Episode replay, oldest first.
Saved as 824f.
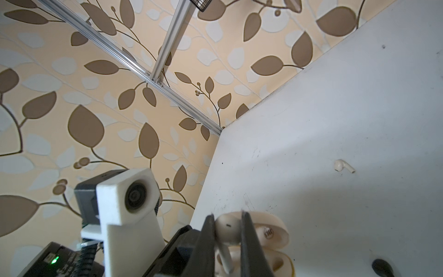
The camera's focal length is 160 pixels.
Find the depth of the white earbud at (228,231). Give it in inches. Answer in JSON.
{"answer_in": 3.0}

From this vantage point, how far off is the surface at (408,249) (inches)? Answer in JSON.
{"answer_in": 6.5}

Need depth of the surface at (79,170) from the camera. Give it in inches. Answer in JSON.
{"answer_in": 19.8}

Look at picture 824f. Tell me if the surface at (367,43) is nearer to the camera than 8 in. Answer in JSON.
{"answer": false}

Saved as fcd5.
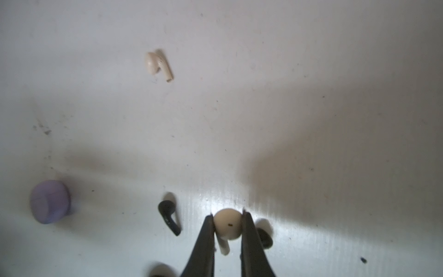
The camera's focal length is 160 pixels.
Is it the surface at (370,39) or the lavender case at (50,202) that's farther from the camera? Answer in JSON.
{"answer": "lavender case at (50,202)"}

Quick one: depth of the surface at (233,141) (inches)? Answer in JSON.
{"answer_in": 5.1}

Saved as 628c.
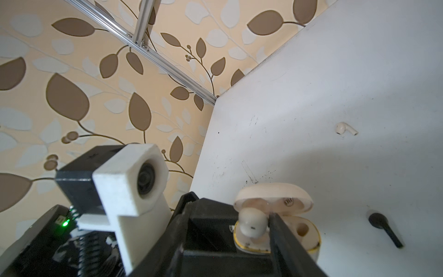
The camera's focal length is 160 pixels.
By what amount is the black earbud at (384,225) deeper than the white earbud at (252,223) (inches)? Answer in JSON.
{"answer_in": 3.0}

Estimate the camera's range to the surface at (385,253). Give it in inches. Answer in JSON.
{"answer_in": 6.6}

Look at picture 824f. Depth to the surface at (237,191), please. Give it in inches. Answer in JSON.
{"answer_in": 17.8}

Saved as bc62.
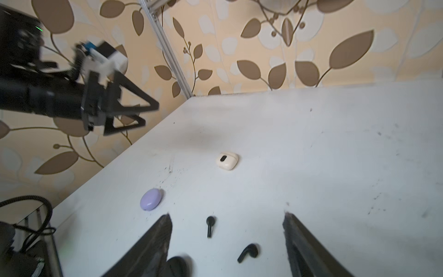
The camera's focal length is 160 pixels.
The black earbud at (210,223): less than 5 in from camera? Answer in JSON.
{"answer": false}

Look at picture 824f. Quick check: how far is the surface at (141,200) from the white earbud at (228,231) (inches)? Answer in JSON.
{"answer_in": 3.0}

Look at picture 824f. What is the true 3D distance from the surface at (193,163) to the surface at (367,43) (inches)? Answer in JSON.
{"answer_in": 28.1}

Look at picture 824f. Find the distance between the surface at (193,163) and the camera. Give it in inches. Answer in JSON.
{"answer_in": 29.9}

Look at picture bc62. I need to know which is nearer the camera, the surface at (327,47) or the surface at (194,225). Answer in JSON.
{"answer": "surface at (194,225)"}

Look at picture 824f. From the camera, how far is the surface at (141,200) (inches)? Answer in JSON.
{"answer_in": 4.6}

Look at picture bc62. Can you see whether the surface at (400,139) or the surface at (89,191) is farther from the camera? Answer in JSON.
{"answer": "surface at (89,191)"}

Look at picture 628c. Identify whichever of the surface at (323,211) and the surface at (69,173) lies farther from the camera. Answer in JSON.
{"answer": "surface at (323,211)"}

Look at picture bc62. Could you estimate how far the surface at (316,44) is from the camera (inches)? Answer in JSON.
{"answer_in": 19.1}

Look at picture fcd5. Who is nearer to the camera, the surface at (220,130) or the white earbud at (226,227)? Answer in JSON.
{"answer": "white earbud at (226,227)"}

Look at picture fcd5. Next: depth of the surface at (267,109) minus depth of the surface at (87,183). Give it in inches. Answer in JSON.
{"answer_in": -2.5}

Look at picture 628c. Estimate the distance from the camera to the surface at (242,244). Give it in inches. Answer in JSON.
{"answer_in": 3.9}

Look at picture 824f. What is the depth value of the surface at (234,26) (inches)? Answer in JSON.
{"answer_in": 20.5}

